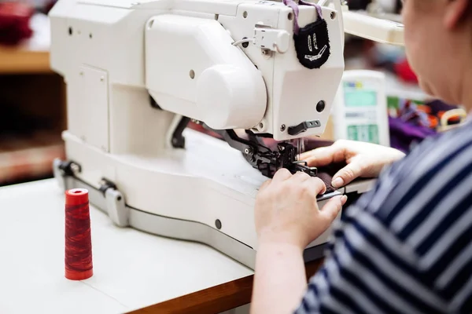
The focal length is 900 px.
**Let's figure out how wide the red thread spool seen at <78, 235> is. A rough figure will do. Write numbers in words.**
four centimetres

**What's the z-distance of the machine control lever seen at <304, 127> from the camera? A rough figure will do. Write numbers in words.**
one hundred twenty-eight centimetres

**Work out how long the red thread spool seen at <78, 235> is. A rough figure will do. Write numbers in words.**
thirteen centimetres

